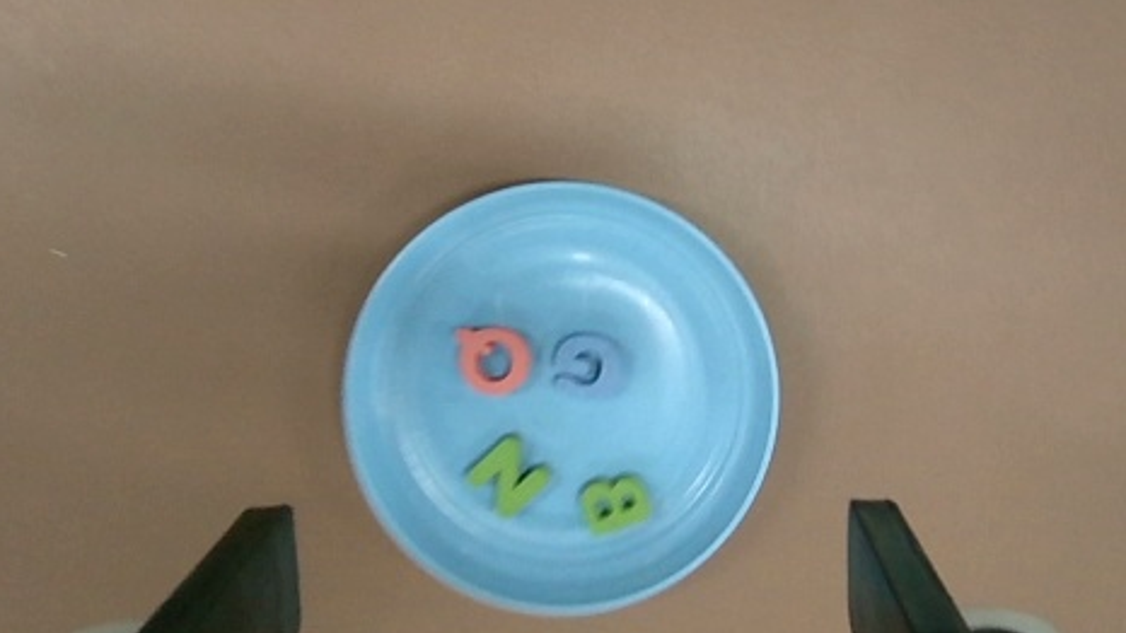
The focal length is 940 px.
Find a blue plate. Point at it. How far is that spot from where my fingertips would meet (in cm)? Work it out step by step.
Where the fingertips would meet: at (572, 518), depth ≈ 16.4 cm
Blue plate: at (411, 317), depth ≈ 43.7 cm
Forward = object depth − fingertip depth = 43.7 − 16.4 = 27.3 cm
Right of the fingertips ≈ -9.3 cm
Down from the fingertips ≈ 0.6 cm
Total distance = √(forward² + right² + down²) = √(27.3² + (-9.3)² + 0.6²) = 28.8 cm
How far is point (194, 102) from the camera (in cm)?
44.9
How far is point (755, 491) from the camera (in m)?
0.425
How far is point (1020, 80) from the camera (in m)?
0.454
